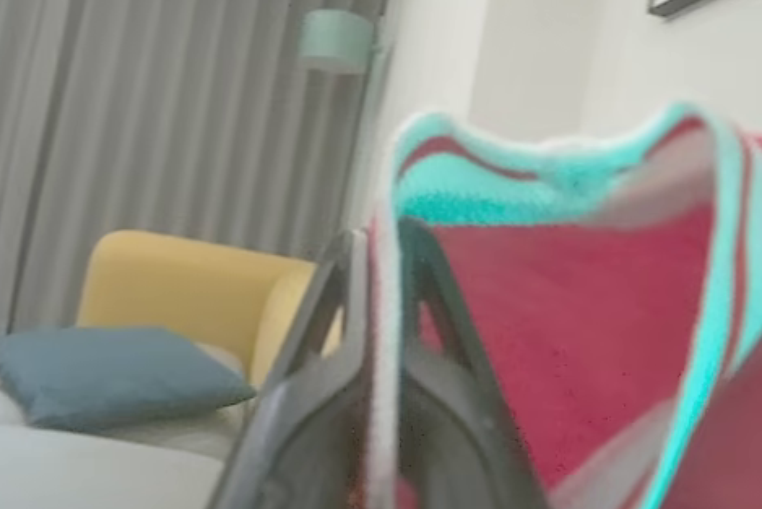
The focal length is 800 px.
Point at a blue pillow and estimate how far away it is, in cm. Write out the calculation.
Location: (93, 378)
Edge pixels: (1, 382), (240, 376)
Size in pixels = sqrt((240 - 1)**2 + (382 - 376)**2) = 239 px
Real size ~ 47.5 cm
Depth = focal length * real size / size in pixels = 800 * 47.5 / 239 = 159.0 cm
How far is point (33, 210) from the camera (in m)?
3.55
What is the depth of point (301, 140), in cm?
375.5
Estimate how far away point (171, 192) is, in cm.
365.4
